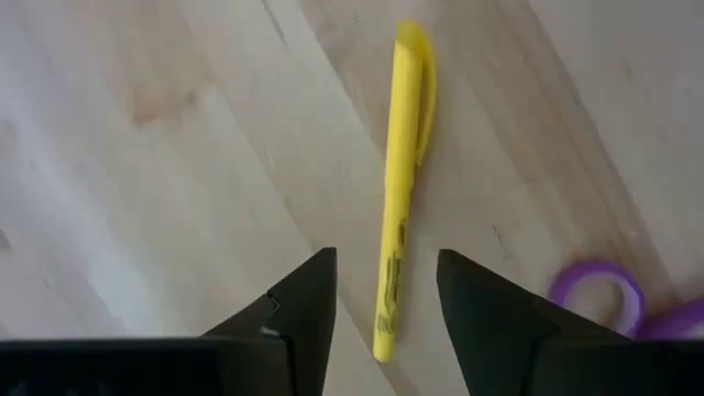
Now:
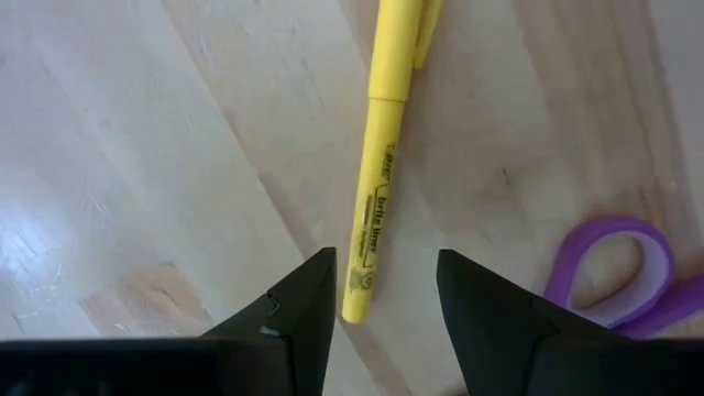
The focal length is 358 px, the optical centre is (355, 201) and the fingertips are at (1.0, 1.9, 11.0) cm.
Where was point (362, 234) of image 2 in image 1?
[386, 288]
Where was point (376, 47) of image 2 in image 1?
[388, 152]
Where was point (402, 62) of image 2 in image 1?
[407, 161]
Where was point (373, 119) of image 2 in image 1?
[389, 202]
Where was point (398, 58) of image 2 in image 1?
[405, 158]
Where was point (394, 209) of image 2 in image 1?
[409, 269]
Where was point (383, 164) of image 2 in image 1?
[398, 233]
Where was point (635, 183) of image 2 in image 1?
[603, 235]
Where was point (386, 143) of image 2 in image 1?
[399, 218]
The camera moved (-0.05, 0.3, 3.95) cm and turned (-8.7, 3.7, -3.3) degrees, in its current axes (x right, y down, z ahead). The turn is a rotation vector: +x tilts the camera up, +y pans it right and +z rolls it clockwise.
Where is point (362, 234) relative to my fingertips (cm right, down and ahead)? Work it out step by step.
Same point in image 1: (386, 288)
Lens distortion: small
With the camera's turn undone = (386, 288) rotated by (8.7, -3.7, 3.3) degrees = (359, 233)
Disparity in x = 359 - 362 = -3 px, too small to triangulate
Depth by eye ~ 11.7 cm
Right of the camera = (x - centre x) * depth / focal length = (362 - 355) * 11.7 / 358 = 0.2 cm
Down from the camera = (y - centre y) * depth / focal length = (234 - 201) * 11.7 / 358 = 1.1 cm
From the fingertips = (right, down, depth) - fingertips = (0.2, 1.1, 11.7) - (1.0, 1.9, 11.0) = (-0.8, -0.8, 0.7) cm
Between the fingers? maybe
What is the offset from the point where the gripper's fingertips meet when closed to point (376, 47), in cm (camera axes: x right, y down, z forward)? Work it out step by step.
Same point in image 1: (388, 152)
Lens distortion: small
With the camera's turn undone = (388, 152) rotated by (8.7, -3.7, 3.3) degrees = (370, 97)
Disparity in y = 97 - 47 = 50 px
Pixels from centre = 97 - 201 = -104 px
Depth = (focal length * move down - pixels from centre * move ahead) / disparity = (358 * 0.3 - (-104) * 3.95) / 50 = (107.4 - (-410.8)) / 50 = 518.2 / 50 = 10.4 cm
Right of the camera = (x - centre x) * depth / focal length = (376 - 355) * 10.4 / 358 = 0.6 cm
Down from the camera = (y - centre y) * depth / focal length = (47 - 201) * 10.4 / 358 = -4.5 cm
From the fingertips = (right, down, depth) - fingertips = (0.6, -4.5, 10.4) - (1.0, 1.9, 11.0) = (-0.4, -6.4, -0.6) cm
Between the fingers? no
